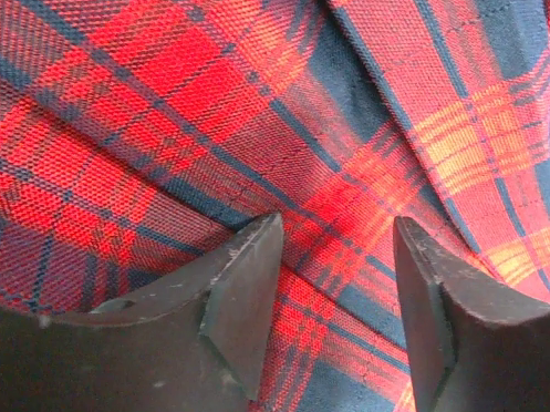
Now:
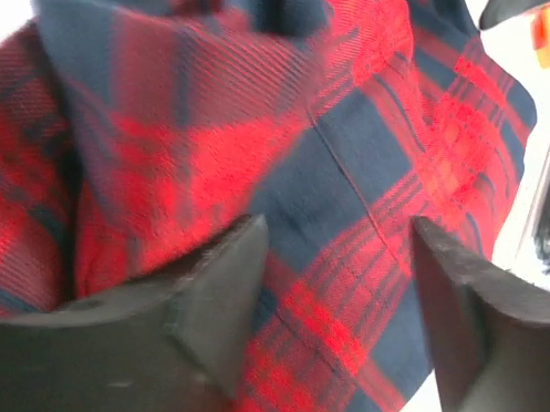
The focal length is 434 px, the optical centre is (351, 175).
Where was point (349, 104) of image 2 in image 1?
moved
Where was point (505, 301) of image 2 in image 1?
on the gripper
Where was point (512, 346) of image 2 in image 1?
on the gripper
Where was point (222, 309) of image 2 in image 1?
on the gripper
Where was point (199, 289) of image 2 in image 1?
on the gripper
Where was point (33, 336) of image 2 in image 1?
on the gripper
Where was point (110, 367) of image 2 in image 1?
on the gripper
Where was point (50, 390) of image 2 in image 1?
on the gripper
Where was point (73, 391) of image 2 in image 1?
on the gripper
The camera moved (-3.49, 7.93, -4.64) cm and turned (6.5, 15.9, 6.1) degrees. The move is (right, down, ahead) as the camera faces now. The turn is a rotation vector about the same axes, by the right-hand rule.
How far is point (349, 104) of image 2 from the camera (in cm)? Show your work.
Same point in image 1: it moved, so can't triangulate
Depth ~ 17.5 cm
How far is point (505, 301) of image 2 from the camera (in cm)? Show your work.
Same point in image 1: it moves with the camera, so can't triangulate
Depth ~ 8.2 cm
